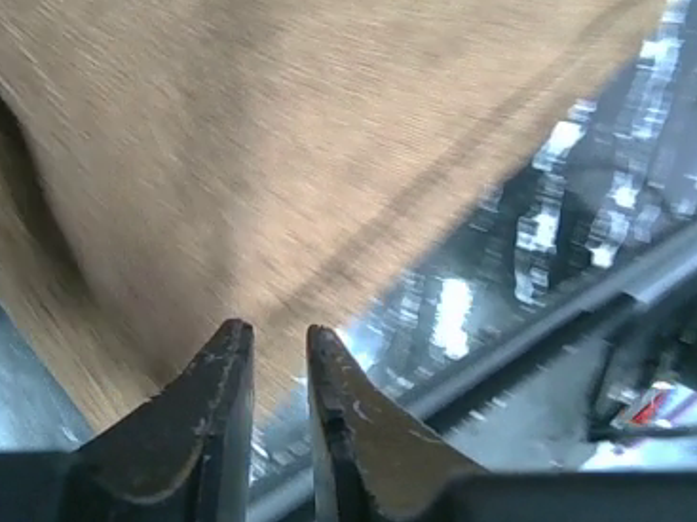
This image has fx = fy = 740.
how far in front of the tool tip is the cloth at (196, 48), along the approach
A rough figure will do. 4 cm along the approach axis.
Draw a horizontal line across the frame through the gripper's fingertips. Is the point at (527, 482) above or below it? The point at (527, 482) appears below the gripper's fingertips in the frame.
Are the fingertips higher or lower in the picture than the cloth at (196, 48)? The fingertips are lower in the picture.
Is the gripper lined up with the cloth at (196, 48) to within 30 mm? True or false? False.
